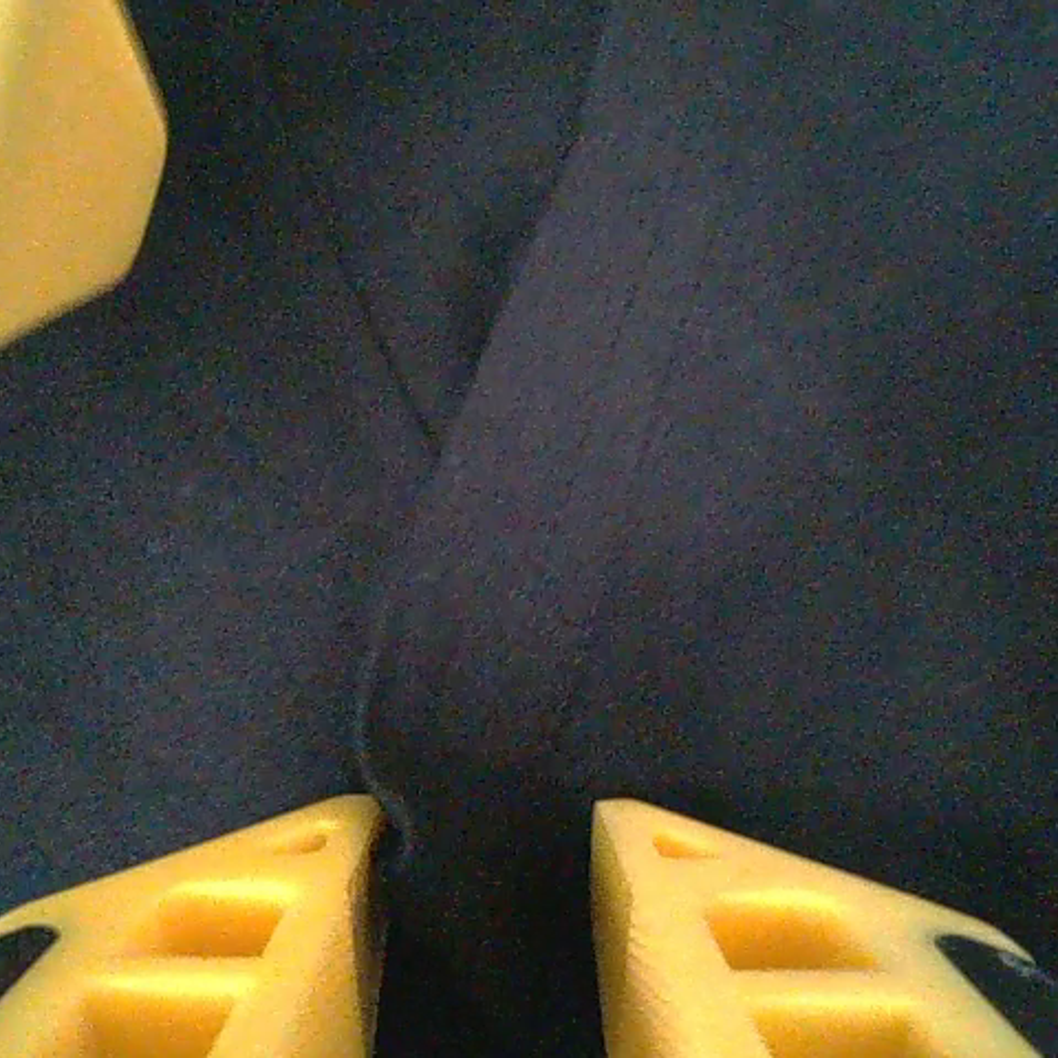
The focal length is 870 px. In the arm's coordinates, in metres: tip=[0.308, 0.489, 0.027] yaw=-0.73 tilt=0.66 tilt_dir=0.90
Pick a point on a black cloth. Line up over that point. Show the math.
Black cloth: pixel (708, 369)
Spot straight below the gripper: (493, 838)
Error right in the image: about 0.026 m
Error up in the image: about 0.052 m
Image right, in the arm's axes = (cos(yaw), sin(yaw)) = (cos(-0.73), sin(-0.73)) = (0.745, -0.667)
Image up, in the arm's axes = (-sin(yaw), cos(yaw)) = (0.667, 0.745)
Move = error right * image right + error up * image up = 0.026 * (0.745, -0.667) + 0.052 * (0.667, 0.745) = (0.054, 0.021) m
New position = tip + move = (0.308, 0.489) + (0.054, 0.021) = (0.362, 0.510) m
Length of the move = sqrt(0.054^2 + 0.021^2) = 0.058 m
Lined up already (within 0.02 m)? 0.058 >= 0.02, so no
